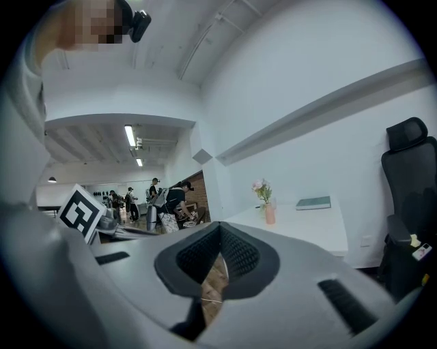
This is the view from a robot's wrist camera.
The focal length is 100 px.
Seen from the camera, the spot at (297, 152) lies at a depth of 76.4 cm.
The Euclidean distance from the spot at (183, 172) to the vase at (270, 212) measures 282.5 cm.
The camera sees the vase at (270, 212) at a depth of 57.7 cm.
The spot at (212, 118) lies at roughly 149.5 cm from the camera.
